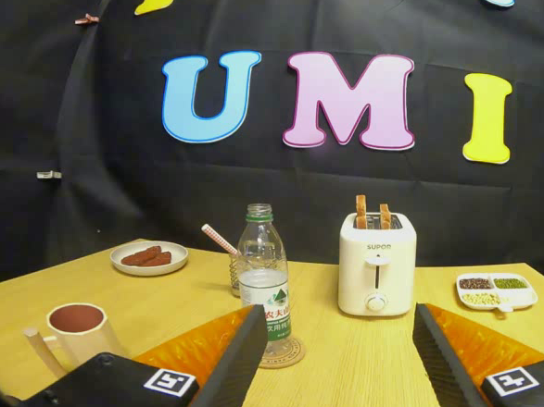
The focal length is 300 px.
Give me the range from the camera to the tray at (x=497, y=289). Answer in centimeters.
40.0
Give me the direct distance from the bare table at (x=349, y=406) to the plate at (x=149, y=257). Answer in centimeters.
57.0
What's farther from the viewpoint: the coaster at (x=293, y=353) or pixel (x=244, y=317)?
coaster at (x=293, y=353)
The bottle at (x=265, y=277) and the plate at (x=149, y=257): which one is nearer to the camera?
bottle
